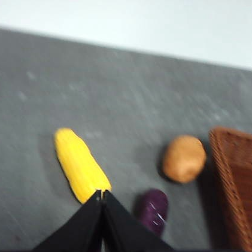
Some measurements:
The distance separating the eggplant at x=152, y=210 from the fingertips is 21.4 centimetres.
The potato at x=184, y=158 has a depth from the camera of 39.7 centimetres.
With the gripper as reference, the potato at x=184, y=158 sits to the right.
